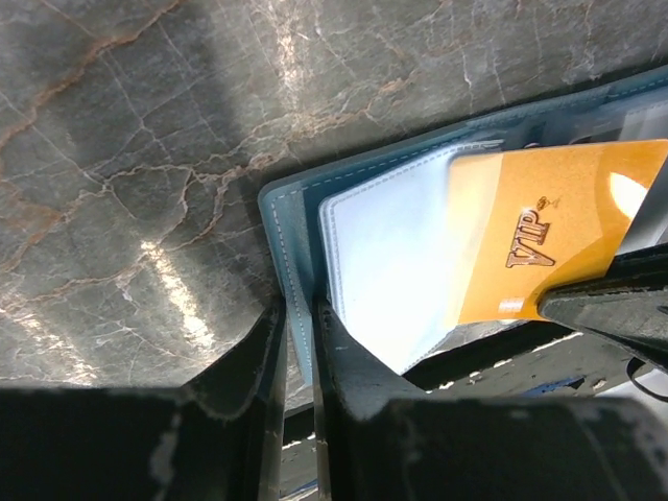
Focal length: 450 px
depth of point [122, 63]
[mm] 83 mm from the camera.
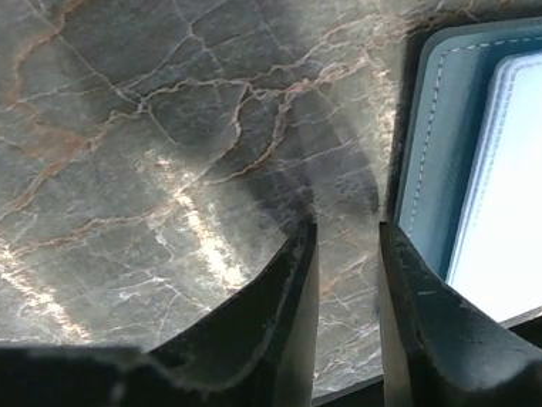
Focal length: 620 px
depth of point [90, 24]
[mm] 101 mm from the camera.
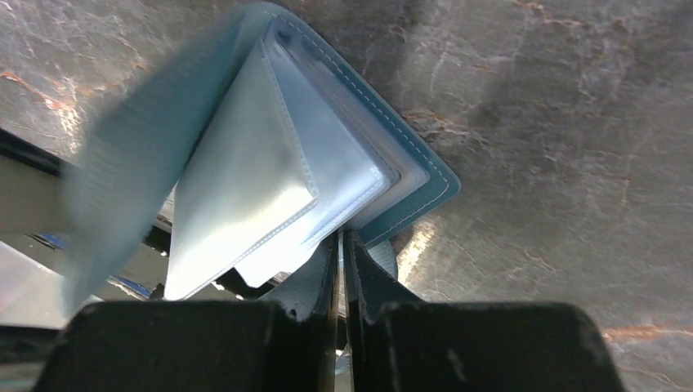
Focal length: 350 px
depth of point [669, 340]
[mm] 125 mm from the camera.
